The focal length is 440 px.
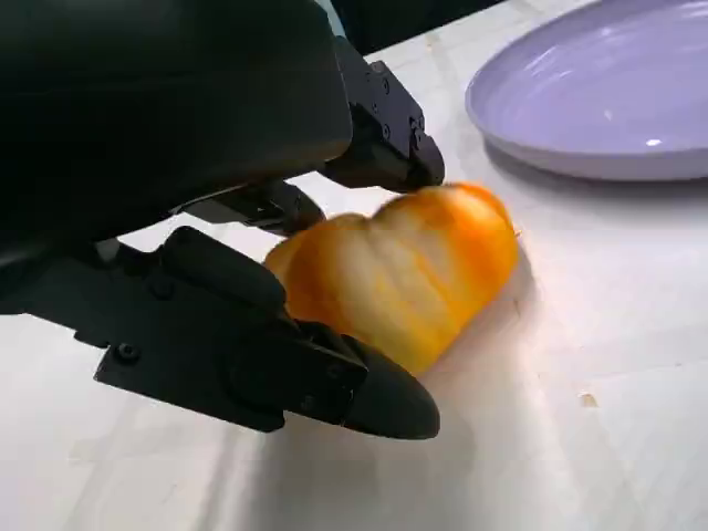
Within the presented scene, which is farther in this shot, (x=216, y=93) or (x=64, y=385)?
(x=64, y=385)

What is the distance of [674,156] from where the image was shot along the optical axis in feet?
0.48

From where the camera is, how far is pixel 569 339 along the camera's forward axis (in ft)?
0.47

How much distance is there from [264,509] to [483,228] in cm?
11.4

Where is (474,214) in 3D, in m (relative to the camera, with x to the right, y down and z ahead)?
(0.037, -0.017, 0.142)

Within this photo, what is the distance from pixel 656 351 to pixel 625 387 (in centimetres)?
1.6

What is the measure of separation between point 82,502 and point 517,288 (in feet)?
0.61

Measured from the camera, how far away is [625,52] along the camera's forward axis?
0.835ft

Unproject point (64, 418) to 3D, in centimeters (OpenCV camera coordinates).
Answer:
(-14.3, 7.4, 20.9)

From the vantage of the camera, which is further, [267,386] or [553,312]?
[553,312]

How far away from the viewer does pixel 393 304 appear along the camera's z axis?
128 mm

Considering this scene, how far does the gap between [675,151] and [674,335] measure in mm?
63

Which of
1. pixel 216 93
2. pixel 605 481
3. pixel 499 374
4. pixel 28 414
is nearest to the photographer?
pixel 216 93

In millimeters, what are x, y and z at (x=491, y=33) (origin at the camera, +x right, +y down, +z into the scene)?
(118, -210, 387)

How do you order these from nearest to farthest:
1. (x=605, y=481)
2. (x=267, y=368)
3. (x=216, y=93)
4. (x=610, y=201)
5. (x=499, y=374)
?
(x=216, y=93) → (x=267, y=368) → (x=605, y=481) → (x=499, y=374) → (x=610, y=201)

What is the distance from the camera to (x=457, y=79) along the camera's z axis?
33.8 centimetres

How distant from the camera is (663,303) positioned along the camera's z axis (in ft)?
0.46

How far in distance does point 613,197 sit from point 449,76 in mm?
209

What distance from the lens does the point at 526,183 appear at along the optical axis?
0.688ft

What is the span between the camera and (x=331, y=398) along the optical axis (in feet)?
0.30

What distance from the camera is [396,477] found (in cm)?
13.0

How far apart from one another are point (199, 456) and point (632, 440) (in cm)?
14.3

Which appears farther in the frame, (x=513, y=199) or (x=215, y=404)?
(x=513, y=199)
